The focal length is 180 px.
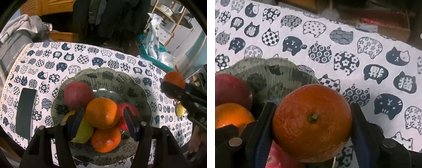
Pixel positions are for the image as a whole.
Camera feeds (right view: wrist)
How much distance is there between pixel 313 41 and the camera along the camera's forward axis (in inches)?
12.14

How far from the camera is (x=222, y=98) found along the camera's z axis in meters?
0.230

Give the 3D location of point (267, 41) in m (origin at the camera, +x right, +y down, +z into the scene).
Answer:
(-0.098, -0.081, 0.337)

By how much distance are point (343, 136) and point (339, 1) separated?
2.460 feet

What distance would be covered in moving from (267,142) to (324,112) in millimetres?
35

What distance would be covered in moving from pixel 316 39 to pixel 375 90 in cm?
13.2

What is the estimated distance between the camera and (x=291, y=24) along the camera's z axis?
32.5 cm

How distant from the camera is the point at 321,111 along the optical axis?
88 millimetres

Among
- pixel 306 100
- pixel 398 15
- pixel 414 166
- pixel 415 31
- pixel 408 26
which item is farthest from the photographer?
pixel 398 15

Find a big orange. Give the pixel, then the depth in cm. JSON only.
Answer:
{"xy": [312, 122], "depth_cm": 8.7}

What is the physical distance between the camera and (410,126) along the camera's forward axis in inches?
8.87

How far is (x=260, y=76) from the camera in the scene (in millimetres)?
312

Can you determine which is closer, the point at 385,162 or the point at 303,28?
the point at 385,162

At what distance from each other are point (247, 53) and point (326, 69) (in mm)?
162

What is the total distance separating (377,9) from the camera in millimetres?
669

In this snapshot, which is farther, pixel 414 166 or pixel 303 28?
pixel 303 28

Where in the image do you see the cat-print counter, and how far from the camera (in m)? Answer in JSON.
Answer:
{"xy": [409, 78], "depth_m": 0.251}

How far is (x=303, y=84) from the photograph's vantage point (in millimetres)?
295

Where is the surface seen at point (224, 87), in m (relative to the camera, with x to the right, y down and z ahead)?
(-0.130, 0.008, 0.233)
